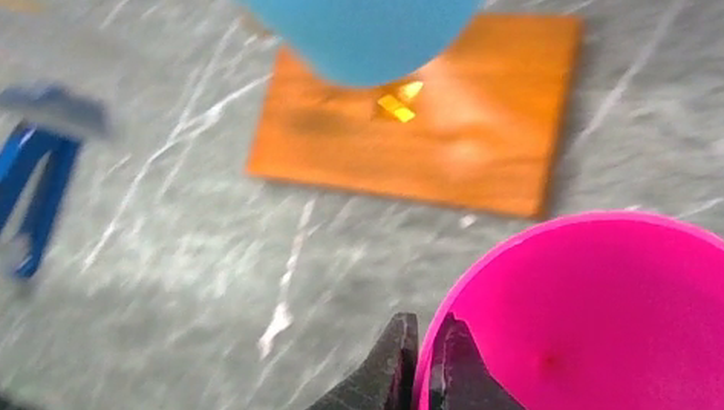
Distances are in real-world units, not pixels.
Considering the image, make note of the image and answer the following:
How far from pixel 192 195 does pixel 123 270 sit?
0.272 ft

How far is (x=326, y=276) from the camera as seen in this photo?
1.447 feet

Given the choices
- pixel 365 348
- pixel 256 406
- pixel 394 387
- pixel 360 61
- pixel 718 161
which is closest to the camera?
pixel 394 387

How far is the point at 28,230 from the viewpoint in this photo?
0.590 metres

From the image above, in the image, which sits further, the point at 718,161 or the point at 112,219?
the point at 112,219

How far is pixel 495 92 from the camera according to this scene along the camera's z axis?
387 millimetres

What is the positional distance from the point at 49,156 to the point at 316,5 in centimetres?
46.2

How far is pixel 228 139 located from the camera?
0.515 metres

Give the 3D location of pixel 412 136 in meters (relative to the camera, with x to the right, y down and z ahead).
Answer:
(0.032, -0.041, 0.410)

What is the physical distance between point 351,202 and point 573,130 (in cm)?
15.2

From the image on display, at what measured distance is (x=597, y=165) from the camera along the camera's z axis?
1.196ft

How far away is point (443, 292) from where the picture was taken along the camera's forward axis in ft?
1.295

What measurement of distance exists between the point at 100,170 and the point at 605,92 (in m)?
0.411

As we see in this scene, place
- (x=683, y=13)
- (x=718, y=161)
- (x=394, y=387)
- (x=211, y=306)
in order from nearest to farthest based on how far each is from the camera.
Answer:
(x=394, y=387) < (x=718, y=161) < (x=683, y=13) < (x=211, y=306)

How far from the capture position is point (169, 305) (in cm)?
50.7

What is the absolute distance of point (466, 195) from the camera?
38.0 cm

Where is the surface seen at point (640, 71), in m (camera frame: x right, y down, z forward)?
(0.158, -0.077, 0.366)

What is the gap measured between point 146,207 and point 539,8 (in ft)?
1.082

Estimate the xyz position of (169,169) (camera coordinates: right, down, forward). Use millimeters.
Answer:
(-146, -27, 541)

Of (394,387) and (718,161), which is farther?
(718,161)

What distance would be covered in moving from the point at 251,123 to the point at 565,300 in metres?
0.390

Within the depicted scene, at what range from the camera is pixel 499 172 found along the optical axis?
37.3 cm
